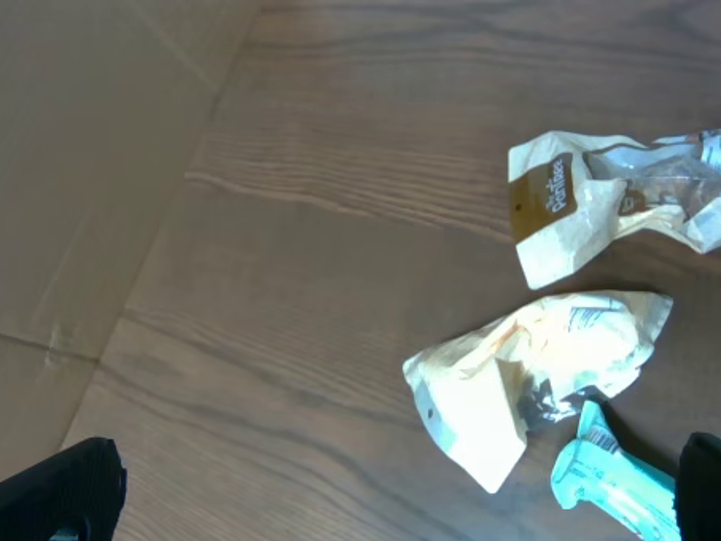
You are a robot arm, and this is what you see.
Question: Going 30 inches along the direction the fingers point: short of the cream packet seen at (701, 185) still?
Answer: no

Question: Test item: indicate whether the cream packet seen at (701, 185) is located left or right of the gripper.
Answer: right

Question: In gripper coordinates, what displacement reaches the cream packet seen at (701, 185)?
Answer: right: 9.7 inches, then down: 1.0 inches, then forward: 11.9 inches

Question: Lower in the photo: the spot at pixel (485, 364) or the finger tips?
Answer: the finger tips

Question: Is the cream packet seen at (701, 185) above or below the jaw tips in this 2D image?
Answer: above

